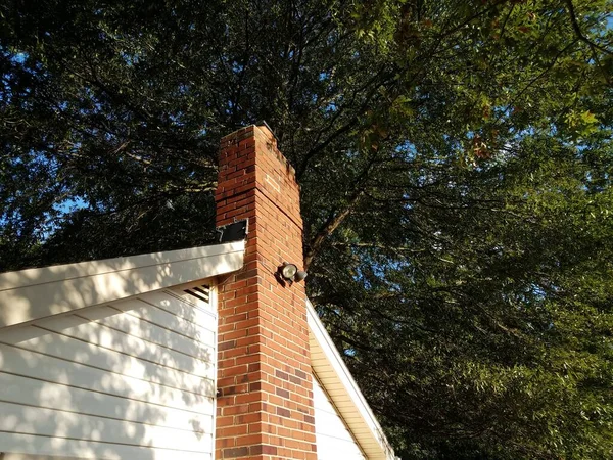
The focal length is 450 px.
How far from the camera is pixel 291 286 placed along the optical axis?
464cm

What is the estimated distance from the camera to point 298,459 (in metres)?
3.78

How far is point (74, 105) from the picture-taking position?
8062 mm

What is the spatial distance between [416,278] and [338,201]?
3.55 meters

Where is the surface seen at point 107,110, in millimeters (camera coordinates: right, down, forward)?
(-3670, -2198, 8391)

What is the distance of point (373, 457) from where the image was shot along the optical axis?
671 cm

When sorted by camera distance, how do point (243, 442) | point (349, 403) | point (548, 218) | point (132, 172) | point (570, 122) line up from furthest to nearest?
point (132, 172) → point (548, 218) → point (349, 403) → point (570, 122) → point (243, 442)

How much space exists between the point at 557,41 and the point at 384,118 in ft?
5.47

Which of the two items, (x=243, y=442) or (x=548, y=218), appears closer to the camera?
(x=243, y=442)

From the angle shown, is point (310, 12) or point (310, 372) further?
point (310, 12)

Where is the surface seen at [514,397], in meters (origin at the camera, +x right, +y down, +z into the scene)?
(3.18, 2.56, 6.96)

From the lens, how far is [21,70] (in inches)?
281

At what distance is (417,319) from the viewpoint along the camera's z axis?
31.3 ft

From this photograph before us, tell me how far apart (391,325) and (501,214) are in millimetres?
3645

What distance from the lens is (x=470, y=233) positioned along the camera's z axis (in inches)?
333

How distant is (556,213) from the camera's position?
714 centimetres

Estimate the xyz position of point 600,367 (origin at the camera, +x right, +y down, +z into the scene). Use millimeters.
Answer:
(4993, 2336, 7723)

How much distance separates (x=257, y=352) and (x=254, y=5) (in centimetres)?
667

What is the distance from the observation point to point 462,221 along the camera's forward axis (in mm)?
8352

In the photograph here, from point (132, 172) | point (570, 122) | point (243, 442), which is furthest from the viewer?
point (132, 172)

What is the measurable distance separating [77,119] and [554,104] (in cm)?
754

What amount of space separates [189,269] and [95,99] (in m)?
5.96

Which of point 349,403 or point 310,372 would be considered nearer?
point 310,372
